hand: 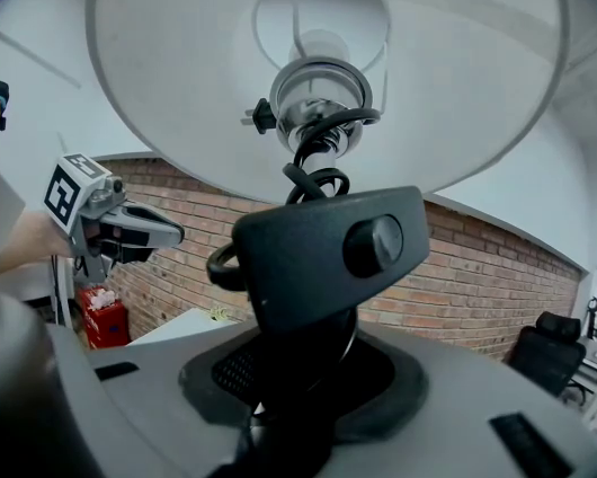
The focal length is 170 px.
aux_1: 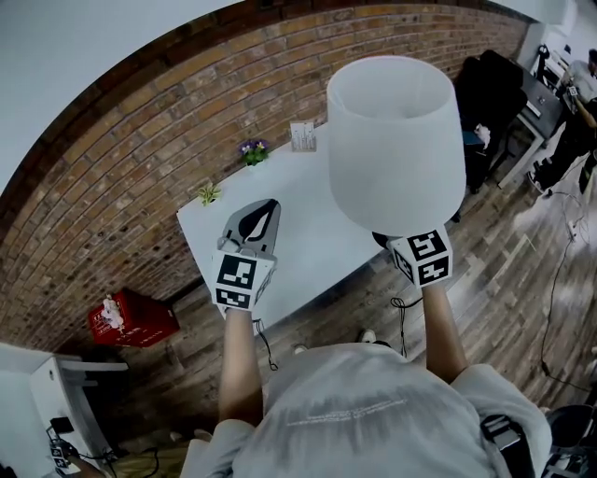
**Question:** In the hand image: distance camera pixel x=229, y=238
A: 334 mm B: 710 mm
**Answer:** B

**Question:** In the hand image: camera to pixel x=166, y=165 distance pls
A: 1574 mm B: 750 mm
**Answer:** B

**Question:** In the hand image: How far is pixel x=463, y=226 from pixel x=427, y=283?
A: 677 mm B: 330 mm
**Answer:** B

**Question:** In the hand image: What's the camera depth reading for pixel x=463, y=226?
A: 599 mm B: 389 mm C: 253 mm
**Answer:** A

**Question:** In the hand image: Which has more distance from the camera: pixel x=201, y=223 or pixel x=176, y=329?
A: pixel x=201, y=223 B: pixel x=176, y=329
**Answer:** A

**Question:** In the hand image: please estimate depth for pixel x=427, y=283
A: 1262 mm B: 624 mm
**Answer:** B

